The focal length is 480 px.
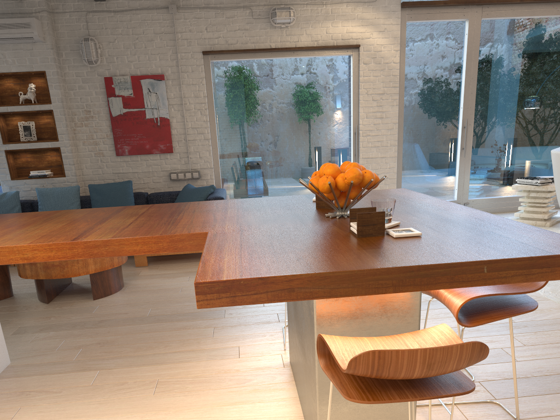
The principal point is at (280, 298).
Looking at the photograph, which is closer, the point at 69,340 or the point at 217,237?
the point at 217,237

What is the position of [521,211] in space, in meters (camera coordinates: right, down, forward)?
(3.20, -1.16, 6.33)

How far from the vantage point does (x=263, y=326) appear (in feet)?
11.0

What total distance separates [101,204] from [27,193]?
3.74 ft

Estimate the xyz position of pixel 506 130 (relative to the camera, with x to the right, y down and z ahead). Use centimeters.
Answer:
(322, -239, 678)

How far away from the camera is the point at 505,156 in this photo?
6890 mm

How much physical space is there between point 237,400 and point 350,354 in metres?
1.22

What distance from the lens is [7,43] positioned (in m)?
5.63

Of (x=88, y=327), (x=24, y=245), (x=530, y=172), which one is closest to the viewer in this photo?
(x=24, y=245)

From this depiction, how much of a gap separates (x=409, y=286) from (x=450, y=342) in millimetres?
236

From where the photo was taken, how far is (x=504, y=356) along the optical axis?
8.89 ft

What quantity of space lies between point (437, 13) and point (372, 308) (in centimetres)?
611

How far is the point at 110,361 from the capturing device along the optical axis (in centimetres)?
292

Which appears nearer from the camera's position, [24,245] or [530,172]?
[24,245]

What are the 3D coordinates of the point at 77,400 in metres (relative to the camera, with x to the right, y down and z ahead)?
(-1.06, 0.53, 2.50)

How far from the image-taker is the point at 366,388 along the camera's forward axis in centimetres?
127

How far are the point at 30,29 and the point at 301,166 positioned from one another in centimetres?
359

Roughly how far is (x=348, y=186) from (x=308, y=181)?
501 centimetres

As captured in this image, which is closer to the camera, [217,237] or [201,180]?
[217,237]

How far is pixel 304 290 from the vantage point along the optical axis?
1.23 meters

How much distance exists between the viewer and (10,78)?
5912 mm

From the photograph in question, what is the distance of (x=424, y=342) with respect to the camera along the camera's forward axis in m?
1.39

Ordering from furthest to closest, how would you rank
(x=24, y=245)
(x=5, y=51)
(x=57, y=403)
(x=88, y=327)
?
1. (x=5, y=51)
2. (x=88, y=327)
3. (x=57, y=403)
4. (x=24, y=245)
